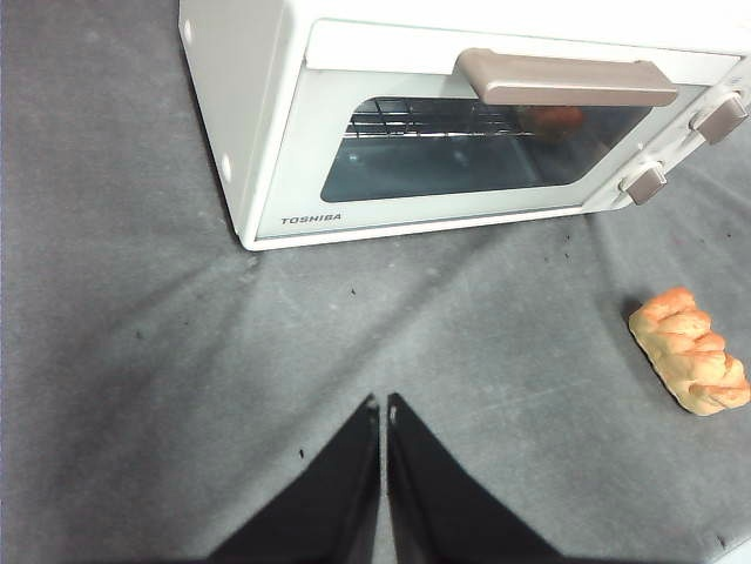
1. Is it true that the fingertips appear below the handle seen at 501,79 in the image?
yes
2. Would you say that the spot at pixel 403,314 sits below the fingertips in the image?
no
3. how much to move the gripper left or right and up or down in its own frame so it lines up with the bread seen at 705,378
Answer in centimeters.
right by 24.7 cm, down by 14.4 cm
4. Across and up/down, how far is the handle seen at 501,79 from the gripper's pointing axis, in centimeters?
right by 5.2 cm, up by 7.2 cm
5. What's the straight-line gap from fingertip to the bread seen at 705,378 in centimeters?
38.5 cm
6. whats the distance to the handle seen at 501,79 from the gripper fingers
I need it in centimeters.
17.8 cm
